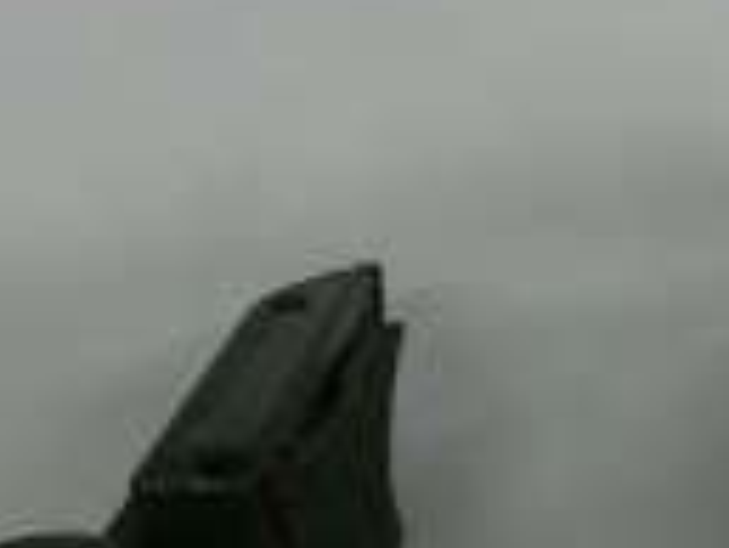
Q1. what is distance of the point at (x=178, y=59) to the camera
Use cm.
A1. 15.6

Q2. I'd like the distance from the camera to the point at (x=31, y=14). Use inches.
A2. 6.3

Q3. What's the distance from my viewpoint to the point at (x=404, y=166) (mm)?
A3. 148

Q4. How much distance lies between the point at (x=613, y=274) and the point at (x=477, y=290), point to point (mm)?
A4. 16

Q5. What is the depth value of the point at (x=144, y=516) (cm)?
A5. 7.6

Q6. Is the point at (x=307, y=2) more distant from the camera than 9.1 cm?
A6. Yes.

